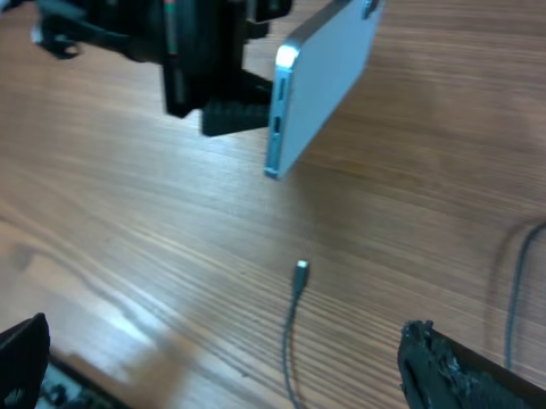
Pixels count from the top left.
To bring the tool in line with the phone, nudge it right.
Along where the gripper points, the separation between its tips and the phone is 10.9 cm.
For the arm to point straight at the phone, its up/down shift in the gripper's own frame is 6.3 cm up.
